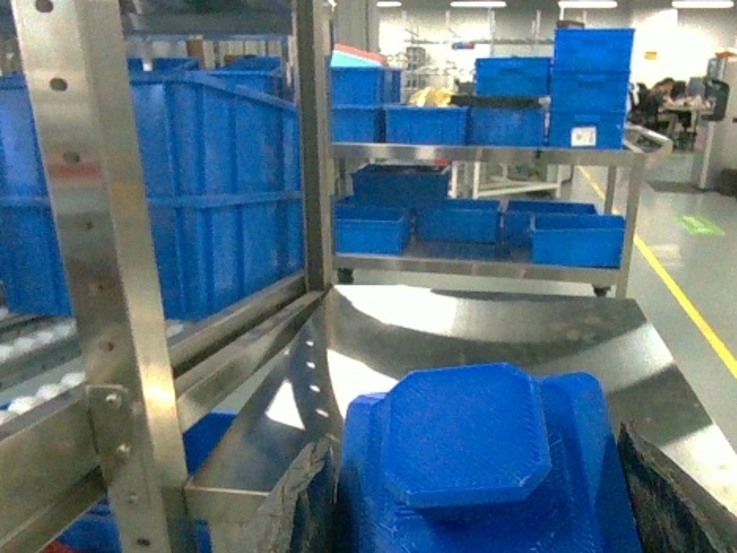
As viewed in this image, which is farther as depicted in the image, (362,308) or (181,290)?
(362,308)

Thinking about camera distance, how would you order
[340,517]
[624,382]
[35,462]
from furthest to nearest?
[624,382], [35,462], [340,517]

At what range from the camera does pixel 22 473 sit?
0.470 m

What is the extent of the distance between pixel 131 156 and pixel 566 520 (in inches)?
19.34

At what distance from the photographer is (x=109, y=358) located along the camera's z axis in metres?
0.520

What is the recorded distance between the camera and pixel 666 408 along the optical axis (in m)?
0.708

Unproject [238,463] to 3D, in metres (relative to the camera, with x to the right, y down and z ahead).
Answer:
(-0.128, 0.187, 0.630)

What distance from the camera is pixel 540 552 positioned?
7.6cm

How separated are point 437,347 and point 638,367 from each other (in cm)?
27.7

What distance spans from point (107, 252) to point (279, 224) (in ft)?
2.126

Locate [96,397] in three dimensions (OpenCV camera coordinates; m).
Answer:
(-0.220, 0.100, 0.529)

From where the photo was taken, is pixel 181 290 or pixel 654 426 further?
pixel 181 290

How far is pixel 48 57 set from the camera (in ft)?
1.506

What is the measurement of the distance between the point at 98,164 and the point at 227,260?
48.5cm

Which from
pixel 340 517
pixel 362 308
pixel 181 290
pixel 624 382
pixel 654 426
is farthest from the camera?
pixel 362 308

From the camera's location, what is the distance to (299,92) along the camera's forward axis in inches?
40.99

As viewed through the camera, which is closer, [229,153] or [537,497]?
[537,497]

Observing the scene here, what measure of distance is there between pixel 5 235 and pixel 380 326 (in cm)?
55.4

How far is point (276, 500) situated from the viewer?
77 mm

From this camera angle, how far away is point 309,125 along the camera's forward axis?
43.07 inches

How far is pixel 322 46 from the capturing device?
104.1 centimetres

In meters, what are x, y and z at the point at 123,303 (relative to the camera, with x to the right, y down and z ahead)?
(-0.189, 0.022, 0.509)

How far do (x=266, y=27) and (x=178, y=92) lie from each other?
1.394 ft
